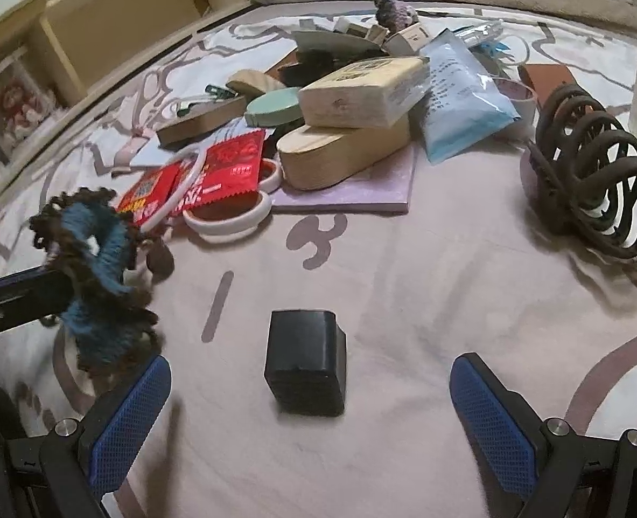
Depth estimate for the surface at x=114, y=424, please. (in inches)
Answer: 2.6
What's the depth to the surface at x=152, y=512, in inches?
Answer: 3.4
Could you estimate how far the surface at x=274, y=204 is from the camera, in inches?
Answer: 7.1
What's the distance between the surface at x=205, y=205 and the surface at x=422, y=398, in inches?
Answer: 5.7
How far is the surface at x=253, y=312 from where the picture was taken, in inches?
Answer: 5.6
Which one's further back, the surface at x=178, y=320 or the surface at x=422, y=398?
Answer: surface at x=178, y=320
